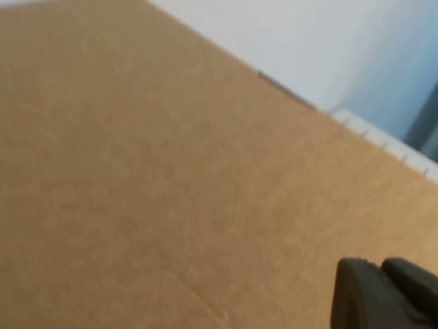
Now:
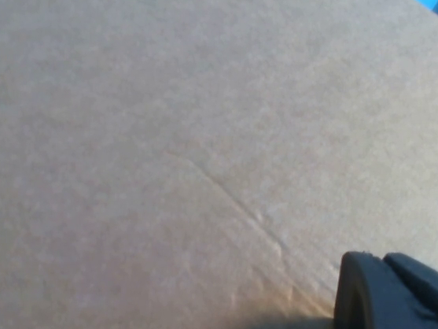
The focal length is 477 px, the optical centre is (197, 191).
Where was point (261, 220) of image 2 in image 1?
[227, 319]
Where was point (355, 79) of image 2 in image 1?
[307, 201]
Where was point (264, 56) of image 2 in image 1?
[233, 187]
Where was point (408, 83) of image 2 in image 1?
[351, 203]
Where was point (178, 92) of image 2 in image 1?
[164, 219]
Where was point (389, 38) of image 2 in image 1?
[336, 166]
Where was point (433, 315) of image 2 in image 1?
on the gripper
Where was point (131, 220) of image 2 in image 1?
[125, 323]
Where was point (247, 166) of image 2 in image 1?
[217, 276]
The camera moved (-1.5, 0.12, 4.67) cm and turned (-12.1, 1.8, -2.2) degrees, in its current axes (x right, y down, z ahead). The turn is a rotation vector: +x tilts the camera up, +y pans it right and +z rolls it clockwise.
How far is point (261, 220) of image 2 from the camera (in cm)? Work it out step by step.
Match in image 1: (227, 319)
Lens distortion: small
With the camera's turn undone = (227, 319) rotated by (12.1, -1.8, 2.2) degrees = (208, 216)
Shift in x = 208 - 261 = -53 px
Pixels from centre = 208 - 197 = 11 px
Depth = (focal length * move right - pixels from centre * move ahead) / shift = (477 * (-1.5) - 11 * 4.67) / (-53) = (-715.5 - 51.37) / (-53) = -766.87 / (-53) = 14.5 cm
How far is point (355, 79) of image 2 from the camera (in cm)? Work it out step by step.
Match in image 1: (307, 201)
Lens distortion: small
With the camera's turn undone = (307, 201) rotated by (12.1, -1.8, 2.2) degrees = (295, 103)
Shift in x = 295 - 355 = -60 px
Pixels from centre = 295 - 197 = 98 px
Depth = (focal length * move right - pixels from centre * move ahead) / shift = (477 * (-1.5) - 98 * 4.67) / (-60) = (-715.5 - 457.66) / (-60) = -1173.16 / (-60) = 19.6 cm
